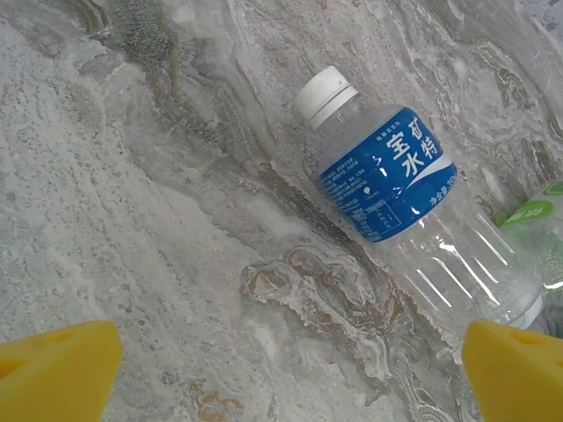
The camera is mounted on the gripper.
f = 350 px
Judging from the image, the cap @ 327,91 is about 1.1 in long.
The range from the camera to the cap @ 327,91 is 7.0 in.
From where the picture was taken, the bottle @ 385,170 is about 6.4 in away.
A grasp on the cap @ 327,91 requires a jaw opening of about 0.8 in.
